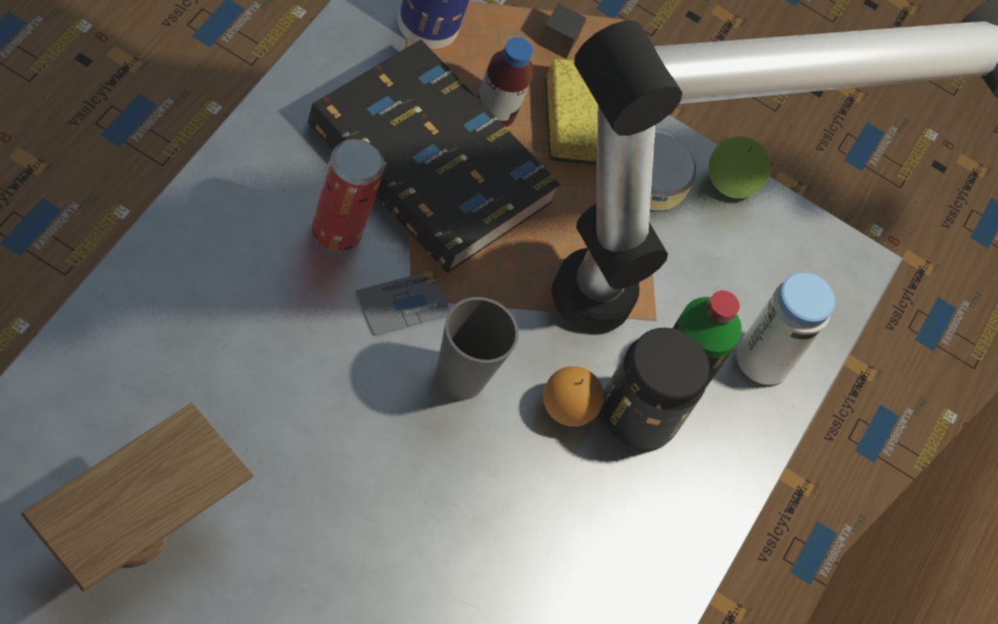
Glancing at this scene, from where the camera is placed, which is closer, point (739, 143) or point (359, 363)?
point (359, 363)

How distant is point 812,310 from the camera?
77.99 inches

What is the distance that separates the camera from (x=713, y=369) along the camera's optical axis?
6.625 feet

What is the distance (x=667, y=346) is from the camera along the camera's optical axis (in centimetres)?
195.2

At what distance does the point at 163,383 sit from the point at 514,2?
130.8 centimetres

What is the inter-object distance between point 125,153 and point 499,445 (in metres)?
1.008

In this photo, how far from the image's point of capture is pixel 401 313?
202.9 centimetres

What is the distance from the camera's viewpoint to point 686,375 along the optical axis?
6.366 feet

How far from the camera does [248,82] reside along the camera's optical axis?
2.881 metres

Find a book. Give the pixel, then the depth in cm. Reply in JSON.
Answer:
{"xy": [437, 154], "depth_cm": 209.6}

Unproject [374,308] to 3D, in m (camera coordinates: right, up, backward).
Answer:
(-0.125, 0.004, -2.024)

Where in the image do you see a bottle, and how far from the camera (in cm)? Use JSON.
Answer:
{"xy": [507, 79], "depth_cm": 210.5}

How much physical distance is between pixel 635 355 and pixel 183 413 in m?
0.437

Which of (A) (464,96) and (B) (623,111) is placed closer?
(B) (623,111)

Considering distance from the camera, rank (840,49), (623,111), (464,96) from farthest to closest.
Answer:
(464,96)
(840,49)
(623,111)

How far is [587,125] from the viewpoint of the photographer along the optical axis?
2.158 m

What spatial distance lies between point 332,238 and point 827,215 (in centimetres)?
56.8

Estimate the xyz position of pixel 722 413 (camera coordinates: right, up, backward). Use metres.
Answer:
(0.229, -0.104, -2.061)

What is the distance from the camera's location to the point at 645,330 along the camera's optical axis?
2.090 m
